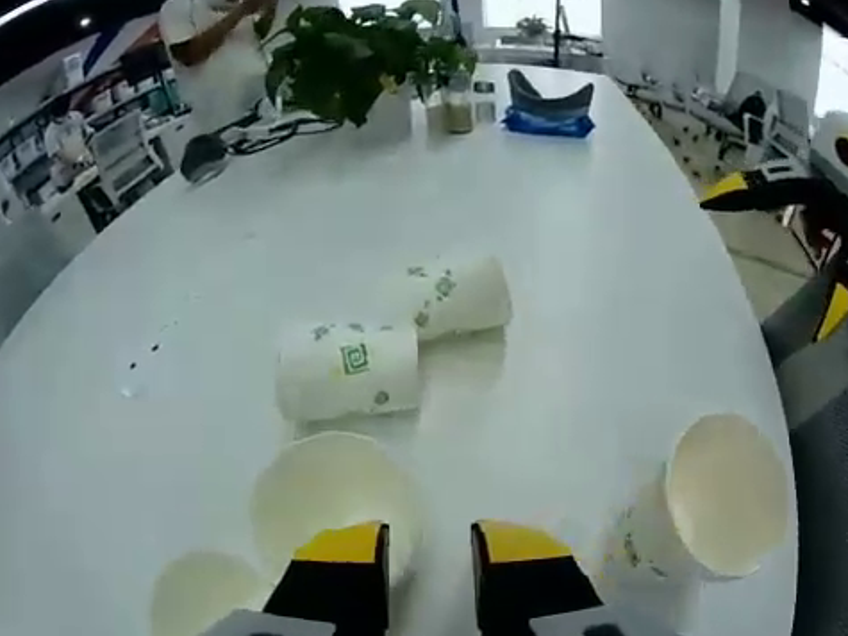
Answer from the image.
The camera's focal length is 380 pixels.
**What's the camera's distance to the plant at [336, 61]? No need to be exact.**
About 0.47 meters.

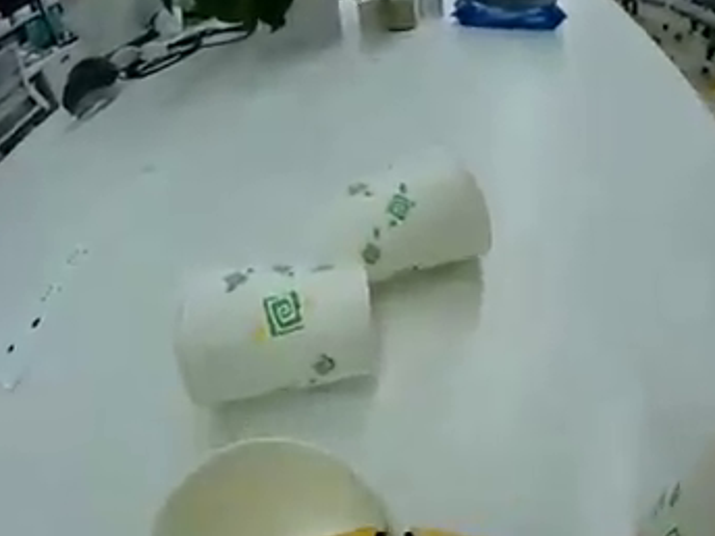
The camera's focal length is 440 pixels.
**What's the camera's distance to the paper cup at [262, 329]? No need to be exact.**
About 0.18 meters.

